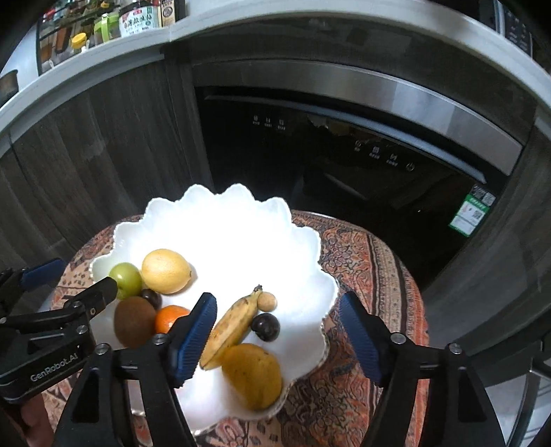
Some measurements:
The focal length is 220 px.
Operator: Tell me how far into the scene the surface at [151, 82] sits, measured from the camera. Answer in a sentence.
Robot: From the viewpoint of this photo, the surface at [151, 82] is 33.1 cm away.
Operator: Are the camera and the surface at [277, 342] separated by more than 30 cm? Reply YES or NO.
Robot: NO
Operator: Quick one: depth of the surface at [405, 133]? Answer in a sentence.
Robot: Along the camera's viewing axis, the surface at [405, 133] is 23.5 cm out.
Operator: Compared to the surface at [221, 114], how much farther from the lens is the surface at [178, 159]? Answer in a sentence.
Robot: Measured from the camera, the surface at [178, 159] sits behind the surface at [221, 114] by 9.7 cm.
Operator: Tell me the distance from the viewpoint to the surface at [424, 93]. Answer in a sentence.
Robot: The surface at [424, 93] sits 17.9 cm from the camera.
Operator: How far back from the lens is the surface at [369, 395]? Answer in a sentence.
Robot: The scene depth at the surface at [369, 395] is 15.5 cm.
